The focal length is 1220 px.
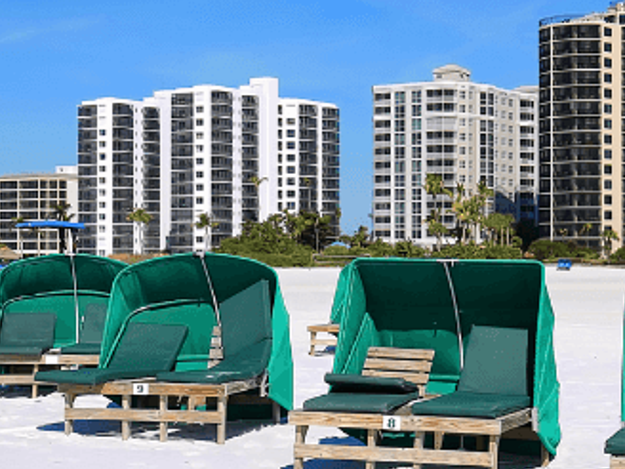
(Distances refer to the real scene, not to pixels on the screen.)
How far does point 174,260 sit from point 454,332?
3824 mm

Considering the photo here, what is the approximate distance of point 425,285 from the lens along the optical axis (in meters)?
12.2

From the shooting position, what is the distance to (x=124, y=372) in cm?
1340

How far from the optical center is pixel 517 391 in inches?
435

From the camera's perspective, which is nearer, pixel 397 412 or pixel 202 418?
pixel 397 412

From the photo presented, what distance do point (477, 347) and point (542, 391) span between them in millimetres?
945

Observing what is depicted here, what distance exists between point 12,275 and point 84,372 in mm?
5237

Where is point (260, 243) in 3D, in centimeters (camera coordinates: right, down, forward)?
(-285, 53, 7085)

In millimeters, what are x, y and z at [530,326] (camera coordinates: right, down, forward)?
(2093, 890, 11649)

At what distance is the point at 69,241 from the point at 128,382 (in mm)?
16425

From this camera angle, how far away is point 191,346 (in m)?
14.8

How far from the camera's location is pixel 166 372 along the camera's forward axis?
531 inches

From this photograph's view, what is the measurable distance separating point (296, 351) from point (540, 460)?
36.3 feet

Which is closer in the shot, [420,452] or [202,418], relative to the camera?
[420,452]

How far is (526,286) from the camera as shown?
1154cm

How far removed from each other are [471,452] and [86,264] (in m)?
9.32

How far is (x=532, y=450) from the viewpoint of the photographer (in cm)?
1113

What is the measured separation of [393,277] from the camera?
12.3 metres

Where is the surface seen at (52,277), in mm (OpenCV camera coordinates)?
(-3685, 645, 18560)

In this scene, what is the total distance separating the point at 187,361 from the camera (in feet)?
48.2
